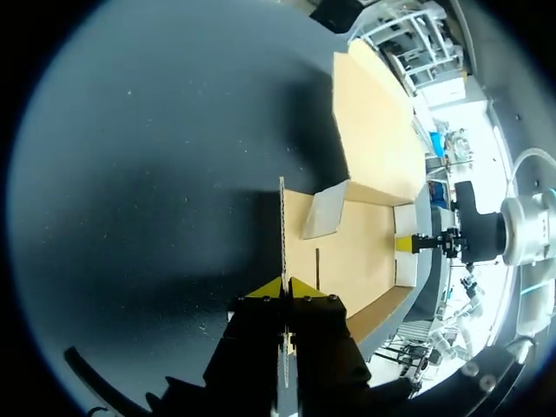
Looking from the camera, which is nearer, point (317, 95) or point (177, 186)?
point (177, 186)

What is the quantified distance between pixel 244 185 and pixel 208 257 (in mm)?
54

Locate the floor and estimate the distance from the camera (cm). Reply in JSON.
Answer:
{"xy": [174, 156], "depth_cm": 9.5}

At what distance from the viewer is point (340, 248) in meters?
0.177

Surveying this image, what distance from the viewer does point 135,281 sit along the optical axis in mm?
75

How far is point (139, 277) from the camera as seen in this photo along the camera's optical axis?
77 mm

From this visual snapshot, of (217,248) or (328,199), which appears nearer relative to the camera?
(217,248)

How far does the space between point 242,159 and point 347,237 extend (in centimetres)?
12.9

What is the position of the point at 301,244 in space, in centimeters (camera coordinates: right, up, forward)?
(1.3, -2.4, 14.8)

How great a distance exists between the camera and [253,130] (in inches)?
5.10

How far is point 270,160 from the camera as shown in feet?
0.450

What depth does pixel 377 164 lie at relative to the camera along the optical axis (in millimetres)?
155

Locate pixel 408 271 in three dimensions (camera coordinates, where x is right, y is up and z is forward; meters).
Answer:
(0.202, -0.093, 0.242)

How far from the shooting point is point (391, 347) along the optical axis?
1.344 m

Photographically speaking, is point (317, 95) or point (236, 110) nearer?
point (236, 110)

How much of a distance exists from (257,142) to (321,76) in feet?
0.545

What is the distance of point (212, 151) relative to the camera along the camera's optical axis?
0.361 ft

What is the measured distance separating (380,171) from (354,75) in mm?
98
